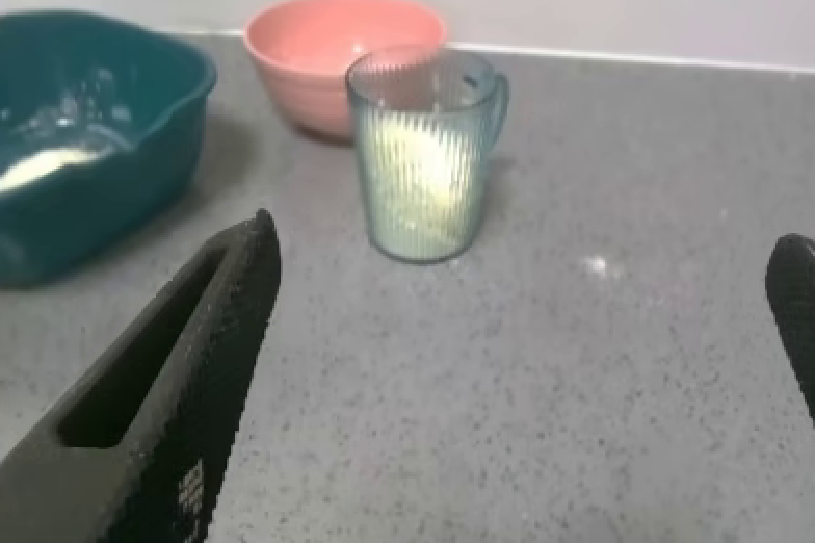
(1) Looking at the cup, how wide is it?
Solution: Just about 75 millimeters.
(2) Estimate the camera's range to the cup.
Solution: Estimated at 423 millimeters.
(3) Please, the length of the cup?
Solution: Probably 131 millimeters.
